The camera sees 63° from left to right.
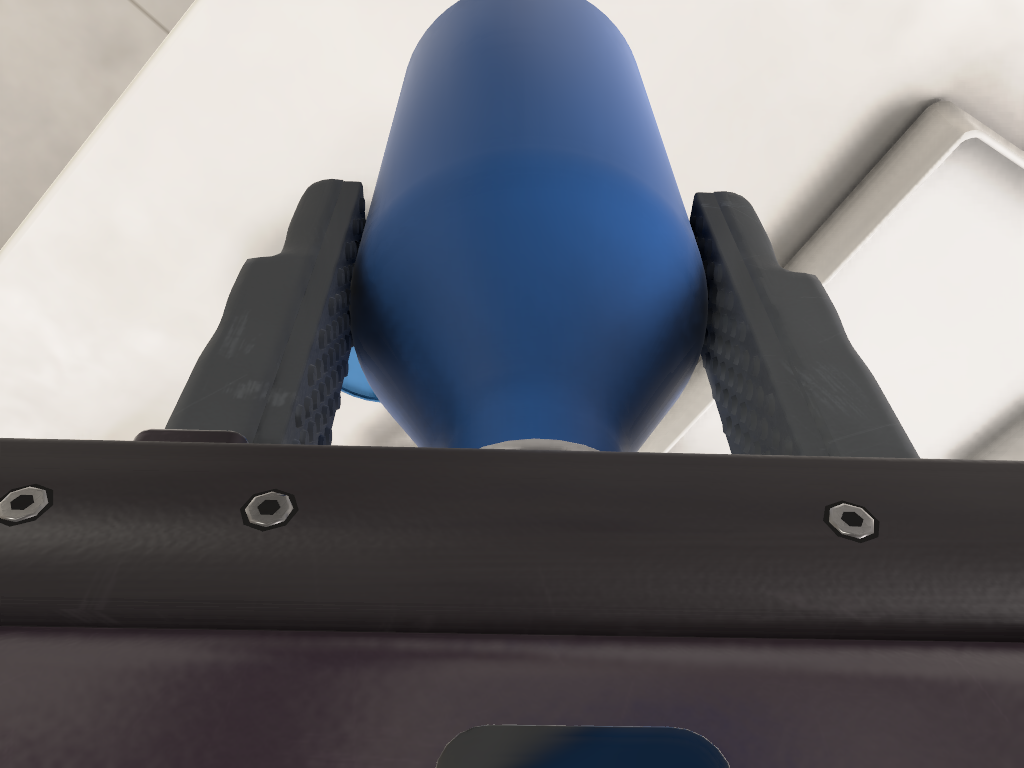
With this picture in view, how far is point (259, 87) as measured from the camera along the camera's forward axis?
506 mm

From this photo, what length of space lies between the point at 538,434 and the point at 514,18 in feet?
0.361

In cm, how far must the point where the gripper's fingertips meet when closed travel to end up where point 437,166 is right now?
3.4

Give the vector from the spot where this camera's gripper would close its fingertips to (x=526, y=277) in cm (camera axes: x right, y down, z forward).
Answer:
(-0.1, 1.4, -4.4)

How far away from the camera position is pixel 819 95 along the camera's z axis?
508mm

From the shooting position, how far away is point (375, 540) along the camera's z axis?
7.0 centimetres

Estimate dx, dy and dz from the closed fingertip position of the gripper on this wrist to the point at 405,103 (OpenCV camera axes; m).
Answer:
(-0.025, -0.029, 0.012)

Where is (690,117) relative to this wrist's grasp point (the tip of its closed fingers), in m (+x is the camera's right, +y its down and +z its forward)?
(0.107, -0.135, 0.356)

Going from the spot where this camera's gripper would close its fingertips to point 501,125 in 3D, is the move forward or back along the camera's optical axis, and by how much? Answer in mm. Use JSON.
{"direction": "back", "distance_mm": 26}

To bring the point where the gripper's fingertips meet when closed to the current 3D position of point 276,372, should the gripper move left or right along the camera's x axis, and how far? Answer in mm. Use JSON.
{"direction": "left", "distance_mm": 33}

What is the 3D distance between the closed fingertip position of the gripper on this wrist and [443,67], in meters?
0.039

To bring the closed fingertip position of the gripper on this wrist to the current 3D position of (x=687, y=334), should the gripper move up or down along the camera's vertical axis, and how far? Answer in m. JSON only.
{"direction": "down", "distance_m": 0.021}

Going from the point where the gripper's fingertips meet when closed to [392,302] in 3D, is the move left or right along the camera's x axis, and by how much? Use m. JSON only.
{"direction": "left", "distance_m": 0.021}

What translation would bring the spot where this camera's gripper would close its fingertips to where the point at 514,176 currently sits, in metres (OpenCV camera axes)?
(-0.002, -0.002, -0.038)

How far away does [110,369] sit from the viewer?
64.3cm

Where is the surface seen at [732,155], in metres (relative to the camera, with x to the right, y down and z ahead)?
(0.140, -0.145, 0.533)

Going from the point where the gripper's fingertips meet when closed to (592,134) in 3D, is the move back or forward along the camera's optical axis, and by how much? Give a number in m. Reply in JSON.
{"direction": "back", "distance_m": 0.026}

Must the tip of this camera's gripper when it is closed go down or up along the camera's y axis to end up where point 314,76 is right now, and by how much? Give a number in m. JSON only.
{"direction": "up", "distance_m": 0.154}

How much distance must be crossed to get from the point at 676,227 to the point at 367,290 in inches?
1.94

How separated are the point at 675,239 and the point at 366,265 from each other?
48 mm
